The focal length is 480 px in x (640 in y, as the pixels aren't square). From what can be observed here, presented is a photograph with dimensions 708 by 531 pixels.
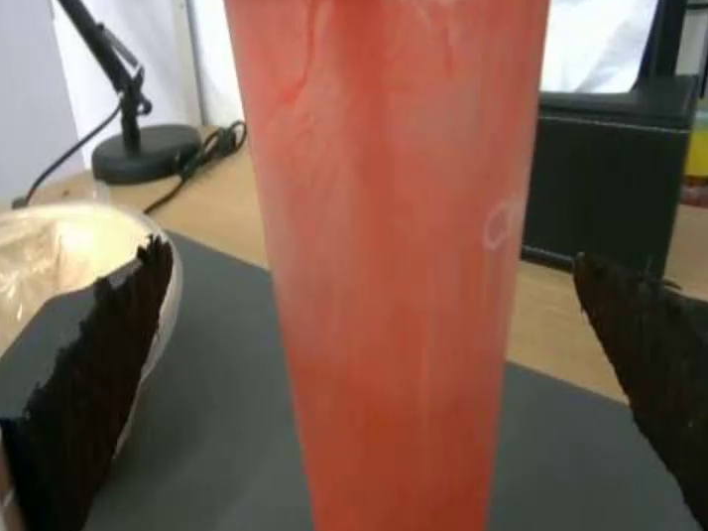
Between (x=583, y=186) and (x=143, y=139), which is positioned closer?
(x=583, y=186)

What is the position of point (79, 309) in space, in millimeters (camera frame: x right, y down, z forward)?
(-53, 6, 90)

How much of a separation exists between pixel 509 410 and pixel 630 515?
0.07 m

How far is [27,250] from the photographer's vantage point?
31.3cm

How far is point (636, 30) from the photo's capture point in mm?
364

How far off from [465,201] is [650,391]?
0.05m

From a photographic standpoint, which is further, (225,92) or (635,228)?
(225,92)

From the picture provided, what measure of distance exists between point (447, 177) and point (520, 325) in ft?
0.85

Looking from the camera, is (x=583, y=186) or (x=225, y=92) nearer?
(x=583, y=186)

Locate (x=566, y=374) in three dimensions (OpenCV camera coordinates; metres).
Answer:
(0.126, 0.049, 0.291)

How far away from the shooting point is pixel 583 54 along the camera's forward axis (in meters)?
0.38

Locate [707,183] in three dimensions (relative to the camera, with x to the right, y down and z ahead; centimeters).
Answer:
(42.1, -7.4, 58.9)

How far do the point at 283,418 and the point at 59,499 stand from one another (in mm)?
203

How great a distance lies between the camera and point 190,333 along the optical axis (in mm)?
342

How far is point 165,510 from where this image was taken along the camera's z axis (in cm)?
23.4

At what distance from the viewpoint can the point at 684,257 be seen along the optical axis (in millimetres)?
381

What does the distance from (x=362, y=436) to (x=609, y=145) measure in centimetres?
28.9

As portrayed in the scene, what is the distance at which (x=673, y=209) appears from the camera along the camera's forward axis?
1.060 ft

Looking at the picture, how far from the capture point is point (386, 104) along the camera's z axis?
0.09 metres

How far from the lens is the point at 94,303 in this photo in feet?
0.30

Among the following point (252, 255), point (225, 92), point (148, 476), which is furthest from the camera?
point (225, 92)

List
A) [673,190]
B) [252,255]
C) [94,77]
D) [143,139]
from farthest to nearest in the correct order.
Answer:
[94,77]
[143,139]
[252,255]
[673,190]
